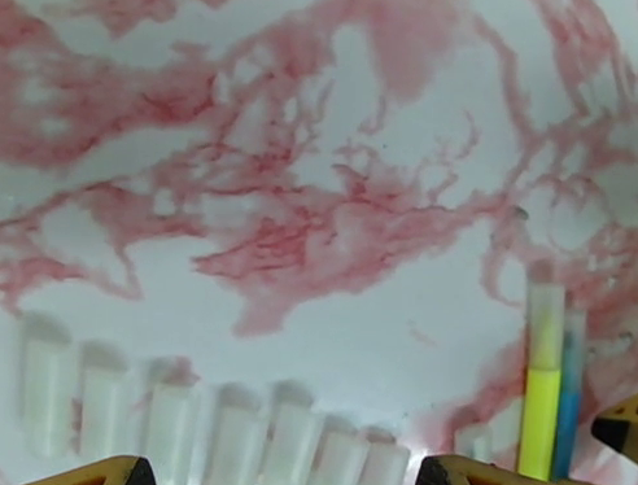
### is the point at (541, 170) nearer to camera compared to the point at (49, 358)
No.

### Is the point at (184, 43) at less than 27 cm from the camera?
Yes.

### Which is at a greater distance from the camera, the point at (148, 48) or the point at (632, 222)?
point at (632, 222)

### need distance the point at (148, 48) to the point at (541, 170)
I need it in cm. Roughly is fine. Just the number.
16

